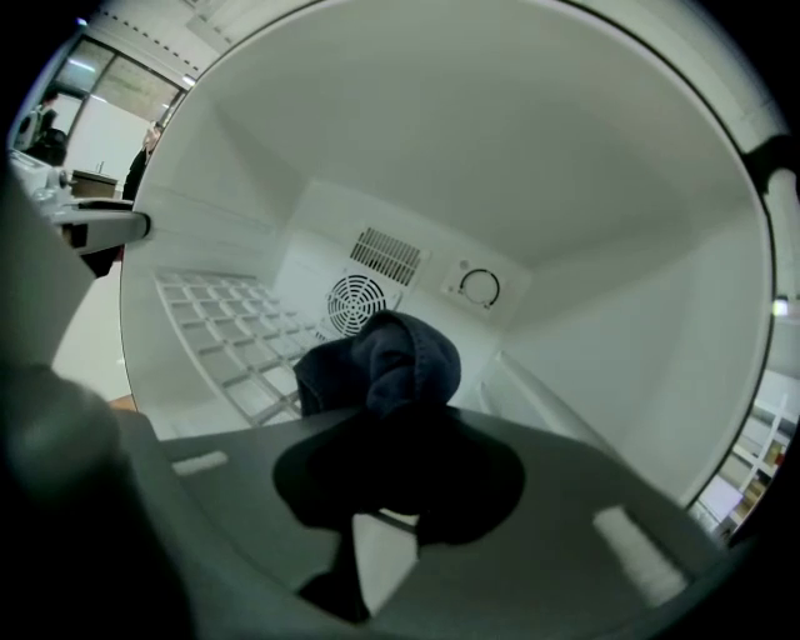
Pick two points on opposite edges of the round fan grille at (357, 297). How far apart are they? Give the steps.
Real size ≈ 7.9 cm
Edge pixels: (330, 320), (376, 282)
Size in the image = √((376 - 330)² + (320 - 282)²) = 60 px
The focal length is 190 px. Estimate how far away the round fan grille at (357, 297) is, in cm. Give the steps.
Depth = focal length · real size / size in the image = 190 · 7.9 / 60 = 25.0 cm
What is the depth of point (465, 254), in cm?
20.7
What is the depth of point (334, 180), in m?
0.215
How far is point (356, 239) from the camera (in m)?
0.226
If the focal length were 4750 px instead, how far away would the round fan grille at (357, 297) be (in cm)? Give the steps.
Depth = focal length · real size / size in the image = 4750 · 7.9 / 60 = 625.4 cm
